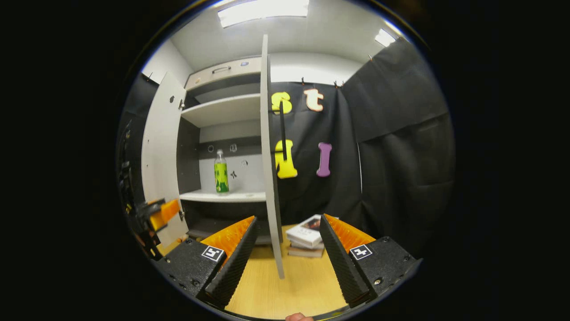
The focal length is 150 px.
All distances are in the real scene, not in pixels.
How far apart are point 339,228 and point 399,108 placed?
1138mm

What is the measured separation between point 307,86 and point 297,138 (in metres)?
0.687

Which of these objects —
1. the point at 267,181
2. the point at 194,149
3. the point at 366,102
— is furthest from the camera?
the point at 366,102

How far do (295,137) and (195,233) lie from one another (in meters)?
0.984

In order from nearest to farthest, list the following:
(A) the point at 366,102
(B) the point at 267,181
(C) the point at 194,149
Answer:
(B) the point at 267,181 < (C) the point at 194,149 < (A) the point at 366,102

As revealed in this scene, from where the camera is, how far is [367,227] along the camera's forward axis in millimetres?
1076

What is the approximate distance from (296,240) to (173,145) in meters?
0.803

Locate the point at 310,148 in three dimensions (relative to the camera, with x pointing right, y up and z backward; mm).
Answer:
(195, 139, -1093)

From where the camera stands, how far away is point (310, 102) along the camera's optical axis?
1148 millimetres

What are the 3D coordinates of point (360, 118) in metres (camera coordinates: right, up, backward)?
(0.714, 0.490, -1.143)

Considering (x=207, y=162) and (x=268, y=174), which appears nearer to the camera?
(x=268, y=174)

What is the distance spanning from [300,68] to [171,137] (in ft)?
5.062

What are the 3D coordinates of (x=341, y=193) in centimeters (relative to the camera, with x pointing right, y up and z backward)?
(49.4, -29.7, -116.5)

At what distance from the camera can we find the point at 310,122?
1.095m

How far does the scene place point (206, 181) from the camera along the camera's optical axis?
0.801 metres

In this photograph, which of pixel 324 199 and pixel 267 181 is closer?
pixel 267 181

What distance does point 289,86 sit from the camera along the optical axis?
1152 mm

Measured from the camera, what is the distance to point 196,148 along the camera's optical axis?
0.768 metres

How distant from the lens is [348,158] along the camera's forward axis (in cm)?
119.8

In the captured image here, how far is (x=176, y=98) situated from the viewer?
0.494 metres

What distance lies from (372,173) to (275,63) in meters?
1.704

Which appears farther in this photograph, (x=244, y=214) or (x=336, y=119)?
(x=336, y=119)

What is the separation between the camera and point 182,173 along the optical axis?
0.618 metres
